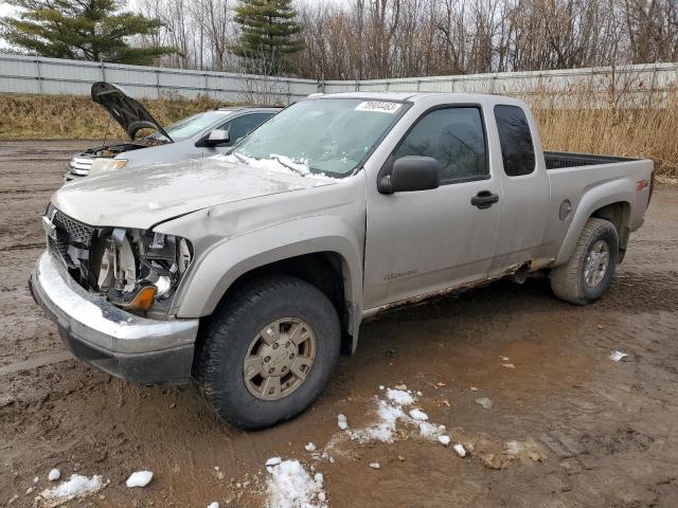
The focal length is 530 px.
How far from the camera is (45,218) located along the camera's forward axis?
129 inches

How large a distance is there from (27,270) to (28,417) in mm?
2982

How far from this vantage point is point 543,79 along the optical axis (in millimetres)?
13922

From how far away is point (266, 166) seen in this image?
356 cm

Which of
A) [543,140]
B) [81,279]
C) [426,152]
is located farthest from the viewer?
[543,140]

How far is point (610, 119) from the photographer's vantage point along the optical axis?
12.8 meters

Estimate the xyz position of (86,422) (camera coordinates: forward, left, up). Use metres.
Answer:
(3.00, 1.44, -0.96)

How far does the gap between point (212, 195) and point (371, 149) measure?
3.40 feet

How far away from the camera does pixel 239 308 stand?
2.68 m

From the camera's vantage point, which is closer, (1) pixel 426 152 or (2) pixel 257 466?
(2) pixel 257 466

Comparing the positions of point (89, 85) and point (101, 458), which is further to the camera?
point (89, 85)

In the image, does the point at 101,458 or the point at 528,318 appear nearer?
the point at 101,458

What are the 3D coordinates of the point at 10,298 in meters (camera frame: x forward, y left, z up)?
(4.70, 2.94, -0.40)

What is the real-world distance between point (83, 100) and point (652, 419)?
26503 mm

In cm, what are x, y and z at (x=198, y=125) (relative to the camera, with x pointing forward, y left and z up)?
(829, 221, 203)

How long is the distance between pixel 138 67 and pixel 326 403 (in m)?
27.4

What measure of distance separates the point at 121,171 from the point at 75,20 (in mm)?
31652

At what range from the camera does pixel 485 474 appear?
2.69 m

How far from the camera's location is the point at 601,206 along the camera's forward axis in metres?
4.82

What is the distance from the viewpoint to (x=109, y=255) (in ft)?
8.90

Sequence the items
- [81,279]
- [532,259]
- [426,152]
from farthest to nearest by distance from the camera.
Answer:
[532,259]
[426,152]
[81,279]

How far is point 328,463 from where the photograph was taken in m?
2.72

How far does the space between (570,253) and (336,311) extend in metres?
2.64
